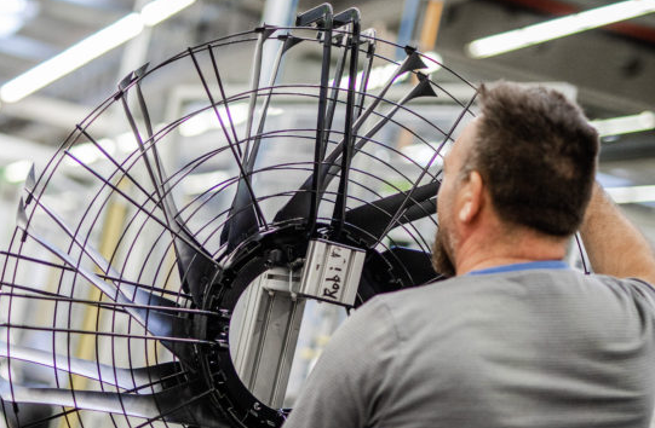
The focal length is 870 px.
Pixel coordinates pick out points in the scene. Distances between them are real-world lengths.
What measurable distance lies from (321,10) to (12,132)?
15.0m

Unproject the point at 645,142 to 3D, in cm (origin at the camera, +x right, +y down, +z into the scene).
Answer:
(358, -81, 976)

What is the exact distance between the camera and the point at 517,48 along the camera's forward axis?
7.66 meters

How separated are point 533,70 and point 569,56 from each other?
341 millimetres

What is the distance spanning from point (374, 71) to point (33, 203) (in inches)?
84.6

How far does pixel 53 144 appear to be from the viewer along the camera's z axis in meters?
14.6

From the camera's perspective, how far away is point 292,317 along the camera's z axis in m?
1.36

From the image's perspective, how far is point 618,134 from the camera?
9573 mm

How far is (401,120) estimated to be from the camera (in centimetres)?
310

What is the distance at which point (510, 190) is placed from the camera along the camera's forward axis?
0.99 m

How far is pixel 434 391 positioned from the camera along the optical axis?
0.91 metres

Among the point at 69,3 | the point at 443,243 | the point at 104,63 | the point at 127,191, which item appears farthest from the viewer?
the point at 104,63

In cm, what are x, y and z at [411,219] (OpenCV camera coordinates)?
(13, 1, 135)

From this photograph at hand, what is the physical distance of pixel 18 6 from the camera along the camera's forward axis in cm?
817

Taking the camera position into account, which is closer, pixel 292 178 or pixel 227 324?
pixel 227 324

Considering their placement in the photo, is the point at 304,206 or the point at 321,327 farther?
the point at 321,327

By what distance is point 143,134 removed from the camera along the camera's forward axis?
5810mm

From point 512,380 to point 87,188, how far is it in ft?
20.0

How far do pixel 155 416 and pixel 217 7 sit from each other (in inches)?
278

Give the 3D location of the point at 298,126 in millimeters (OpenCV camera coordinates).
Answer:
(-115, -347, 3465)

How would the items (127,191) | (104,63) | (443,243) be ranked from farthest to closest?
1. (104,63)
2. (127,191)
3. (443,243)

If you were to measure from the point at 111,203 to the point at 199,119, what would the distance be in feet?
4.57

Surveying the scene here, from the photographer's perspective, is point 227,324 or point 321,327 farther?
point 321,327
